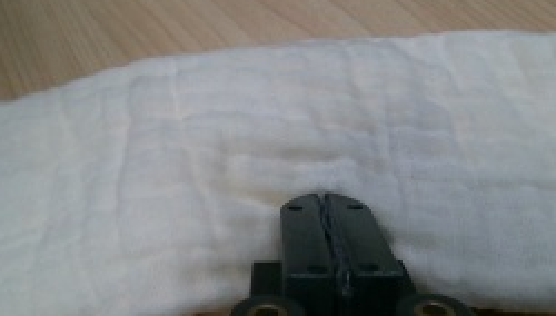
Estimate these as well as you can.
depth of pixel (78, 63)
157 mm

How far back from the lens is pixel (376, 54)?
123 mm

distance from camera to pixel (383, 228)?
92 mm

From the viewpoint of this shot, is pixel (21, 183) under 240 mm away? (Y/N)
Y

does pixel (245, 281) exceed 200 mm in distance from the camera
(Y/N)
N

